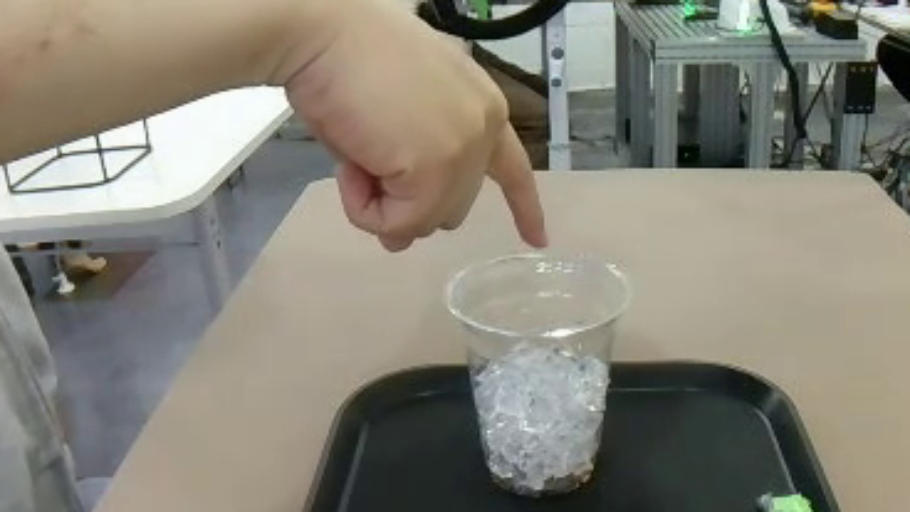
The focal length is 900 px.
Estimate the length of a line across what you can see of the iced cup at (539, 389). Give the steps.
Real span ≈ 12.5 cm
Endpoints: (539, 256), (539, 495)
Span in pixels = 495 - 256 = 239 px
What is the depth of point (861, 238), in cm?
74.3
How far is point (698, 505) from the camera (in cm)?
44.5
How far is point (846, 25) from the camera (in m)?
2.263
